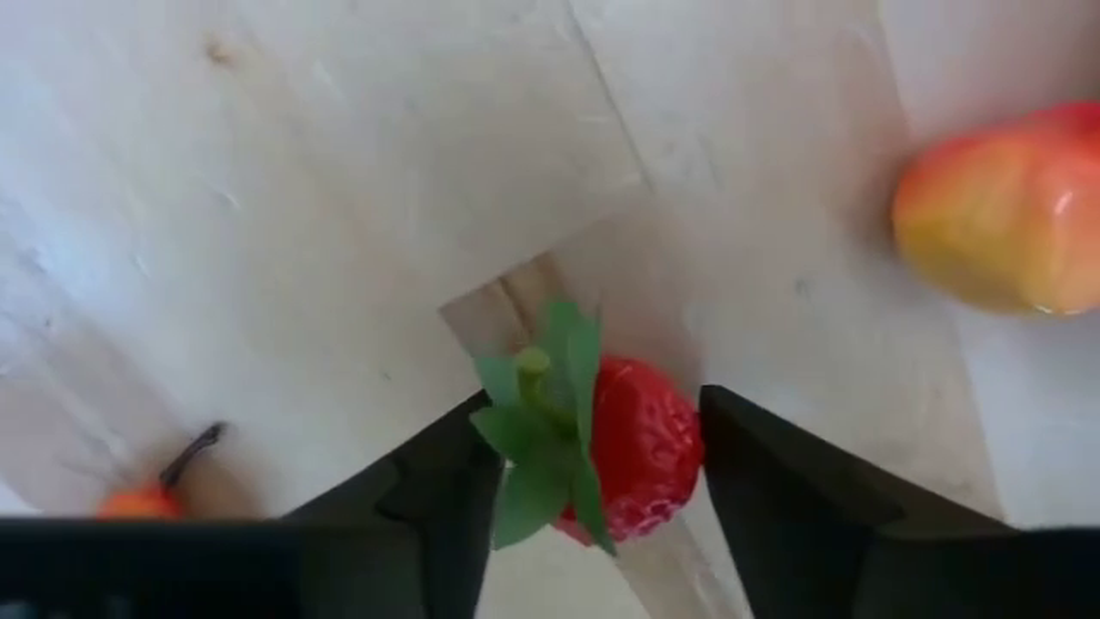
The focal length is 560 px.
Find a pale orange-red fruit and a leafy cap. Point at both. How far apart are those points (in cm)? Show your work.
Pale orange-red fruit: at (1006, 207), depth ≈ 7.6 cm
Leafy cap: at (518, 451), depth ≈ 8.5 cm
Difference across the image ≈ 7.7 cm
Depth difference = 8.5 - 7.6 = 0.9 cm
Distance = √(difference across the image² + depth difference²) = √(7.7² + 0.9²) = 7.8 cm
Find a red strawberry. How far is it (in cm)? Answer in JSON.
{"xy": [640, 451], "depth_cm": 8.8}
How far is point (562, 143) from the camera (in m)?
0.087
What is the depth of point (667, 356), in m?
0.103
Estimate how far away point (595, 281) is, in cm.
9.6
